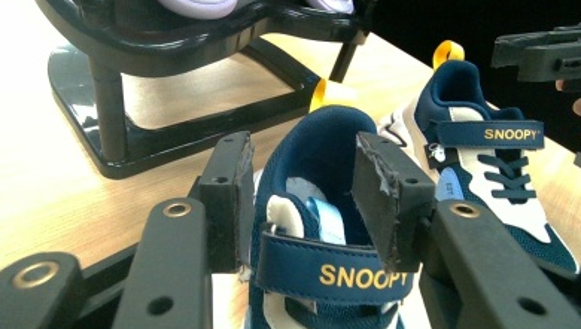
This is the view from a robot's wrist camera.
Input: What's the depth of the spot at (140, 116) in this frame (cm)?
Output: 28.1 cm.
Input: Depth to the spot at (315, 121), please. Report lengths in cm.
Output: 17.2 cm.
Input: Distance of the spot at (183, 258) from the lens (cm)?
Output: 5.7 cm.
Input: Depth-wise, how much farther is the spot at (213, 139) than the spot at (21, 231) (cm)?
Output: 9.0 cm.
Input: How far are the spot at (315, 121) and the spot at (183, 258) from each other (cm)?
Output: 12.5 cm.
